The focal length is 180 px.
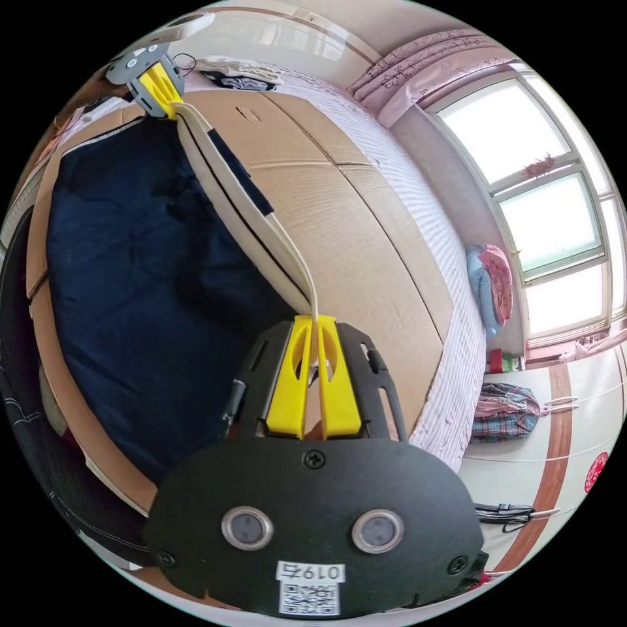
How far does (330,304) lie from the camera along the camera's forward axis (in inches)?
13.50

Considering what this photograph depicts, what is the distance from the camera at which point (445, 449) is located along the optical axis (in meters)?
0.530

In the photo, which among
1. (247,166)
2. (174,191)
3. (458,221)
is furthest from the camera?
(458,221)

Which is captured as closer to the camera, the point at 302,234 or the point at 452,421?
the point at 302,234

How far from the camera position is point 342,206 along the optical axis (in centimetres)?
42.9

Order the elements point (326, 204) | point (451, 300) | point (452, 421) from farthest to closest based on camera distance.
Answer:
point (451, 300), point (452, 421), point (326, 204)

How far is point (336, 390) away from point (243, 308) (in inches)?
7.98

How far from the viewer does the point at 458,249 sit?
1120 mm

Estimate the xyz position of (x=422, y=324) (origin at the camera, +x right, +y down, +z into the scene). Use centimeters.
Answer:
(33.3, 2.4, 51.3)

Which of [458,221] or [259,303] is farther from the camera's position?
[458,221]

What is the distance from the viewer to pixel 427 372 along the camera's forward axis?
0.484 m

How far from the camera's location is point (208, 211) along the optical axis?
22.3 cm

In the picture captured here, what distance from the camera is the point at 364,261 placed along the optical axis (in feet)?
1.392

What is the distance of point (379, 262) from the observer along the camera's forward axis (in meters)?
0.457

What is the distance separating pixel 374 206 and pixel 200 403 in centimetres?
65.7

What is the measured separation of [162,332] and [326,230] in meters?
0.362

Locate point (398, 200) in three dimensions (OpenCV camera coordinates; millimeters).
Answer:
(347, -488, 631)

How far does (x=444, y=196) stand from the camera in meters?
1.280

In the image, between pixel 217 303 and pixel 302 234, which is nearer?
pixel 217 303

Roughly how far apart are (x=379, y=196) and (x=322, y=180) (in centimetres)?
25.5

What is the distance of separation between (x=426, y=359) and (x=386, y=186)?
0.674m

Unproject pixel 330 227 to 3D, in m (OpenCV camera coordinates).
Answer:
(0.034, -0.203, 0.387)

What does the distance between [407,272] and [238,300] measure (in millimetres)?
501
